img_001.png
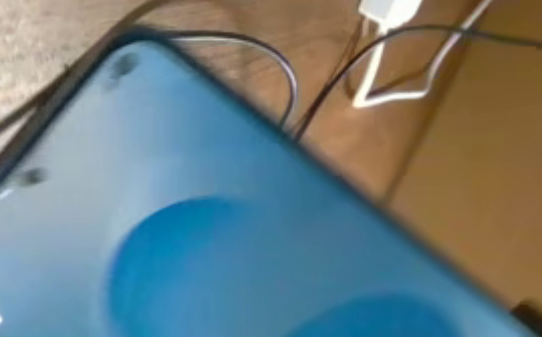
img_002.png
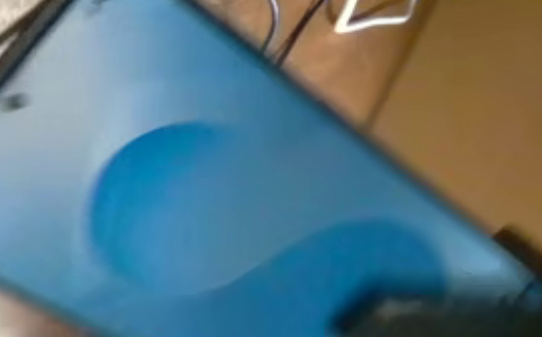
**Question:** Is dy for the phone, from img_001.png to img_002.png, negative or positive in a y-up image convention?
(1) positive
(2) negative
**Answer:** (1)

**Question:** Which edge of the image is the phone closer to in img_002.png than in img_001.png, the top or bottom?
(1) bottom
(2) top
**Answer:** (2)

